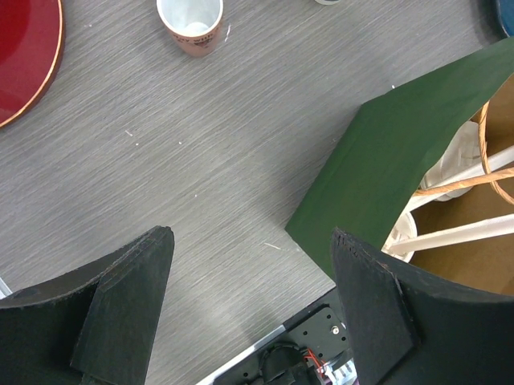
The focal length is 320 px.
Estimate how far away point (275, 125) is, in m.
0.429
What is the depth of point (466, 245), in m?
0.290
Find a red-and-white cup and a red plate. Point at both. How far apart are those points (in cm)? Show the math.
Red-and-white cup: pixel (191, 22), depth ~ 40.3 cm
Red plate: pixel (30, 23), depth ~ 39.0 cm
Difference in the image plane ~ 19.8 cm
Depth difference = 40.3 - 39.0 = 1.3 cm
Distance = sqrt(difference in the image plane**2 + depth difference**2) = sqrt(19.8**2 + 1.3**2) = 19.8 cm
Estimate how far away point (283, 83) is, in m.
0.427
